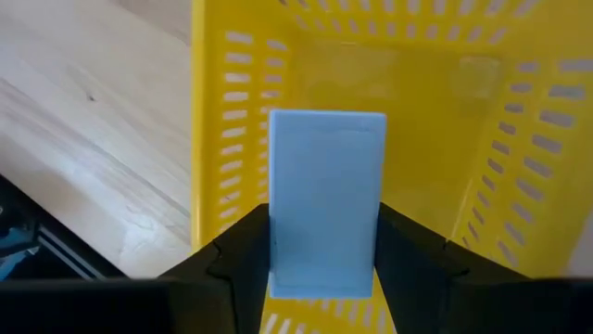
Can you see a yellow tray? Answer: yes
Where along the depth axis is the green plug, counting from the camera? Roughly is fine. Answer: green plug not found
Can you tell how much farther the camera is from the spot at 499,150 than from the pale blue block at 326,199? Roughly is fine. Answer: 23 millimetres
